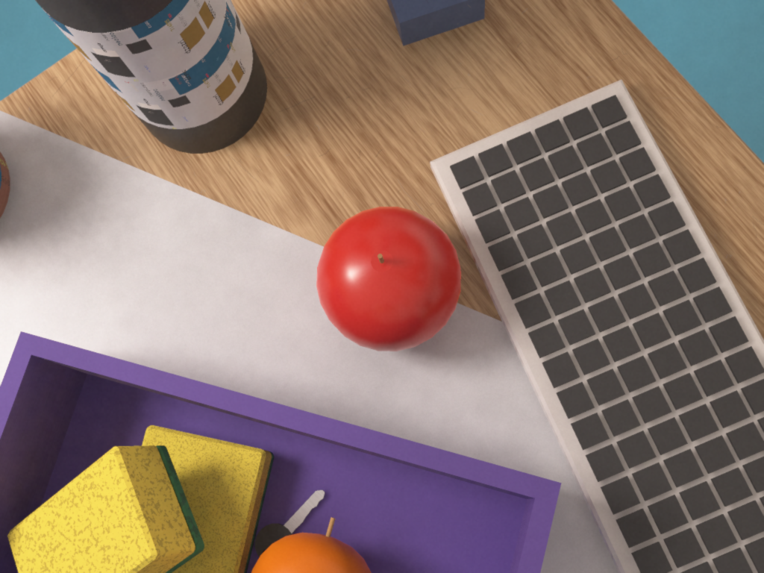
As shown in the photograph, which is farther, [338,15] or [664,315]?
[338,15]

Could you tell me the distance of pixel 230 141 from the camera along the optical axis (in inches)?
22.82

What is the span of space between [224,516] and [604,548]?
0.215 m

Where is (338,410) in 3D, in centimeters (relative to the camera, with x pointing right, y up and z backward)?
(-2.6, -7.5, -53.4)

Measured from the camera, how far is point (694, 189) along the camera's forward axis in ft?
1.787

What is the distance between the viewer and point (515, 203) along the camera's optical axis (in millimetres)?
536

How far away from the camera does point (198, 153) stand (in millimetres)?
585

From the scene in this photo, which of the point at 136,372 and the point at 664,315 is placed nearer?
the point at 136,372

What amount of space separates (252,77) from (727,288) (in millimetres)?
313

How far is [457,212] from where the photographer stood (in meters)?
0.541

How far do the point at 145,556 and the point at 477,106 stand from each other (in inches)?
13.20

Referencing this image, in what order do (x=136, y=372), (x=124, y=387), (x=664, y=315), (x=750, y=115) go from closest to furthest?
(x=136, y=372)
(x=664, y=315)
(x=124, y=387)
(x=750, y=115)

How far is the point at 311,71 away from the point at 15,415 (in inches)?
11.17

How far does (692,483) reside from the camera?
1.607 ft

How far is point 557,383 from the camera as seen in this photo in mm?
508

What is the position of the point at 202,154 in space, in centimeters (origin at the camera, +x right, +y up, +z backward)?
(-11.8, 8.7, -58.5)

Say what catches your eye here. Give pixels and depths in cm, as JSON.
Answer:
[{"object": "sponge", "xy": [112, 519], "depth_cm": 44.6}, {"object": "key", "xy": [289, 527], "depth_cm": 51.5}]

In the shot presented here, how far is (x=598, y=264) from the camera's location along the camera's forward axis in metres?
0.525
